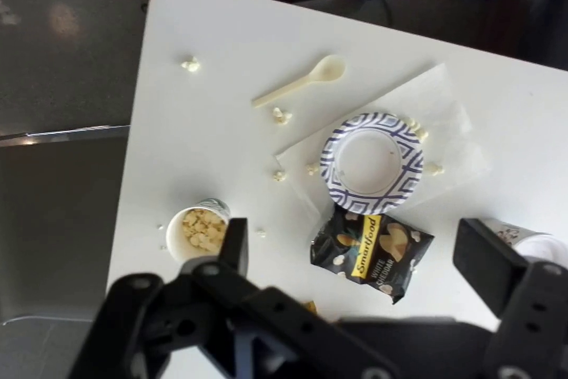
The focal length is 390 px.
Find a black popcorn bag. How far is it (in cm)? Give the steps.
Location: (367, 246)
Edge pixels: (323, 226), (413, 269)
Size in pixels = sqrt((413 - 323)^2 + (269 - 226)^2) = 100 px
Actual size ≈ 15.4 cm
Depth = focal length * actual size / size in pixels = 390 * 15.4 / 100 = 60.1 cm
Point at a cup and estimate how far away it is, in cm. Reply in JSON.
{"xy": [182, 251], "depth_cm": 54.1}
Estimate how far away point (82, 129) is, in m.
1.335
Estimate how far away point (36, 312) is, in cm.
97.0
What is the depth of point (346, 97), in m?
0.575
